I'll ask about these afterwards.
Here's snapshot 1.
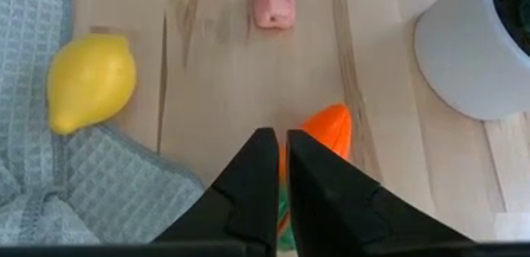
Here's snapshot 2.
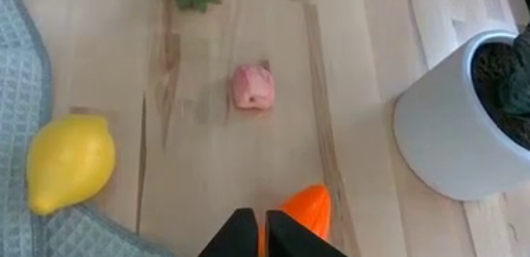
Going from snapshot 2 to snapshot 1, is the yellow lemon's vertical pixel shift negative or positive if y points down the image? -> Negative.
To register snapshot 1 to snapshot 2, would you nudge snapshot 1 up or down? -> Down.
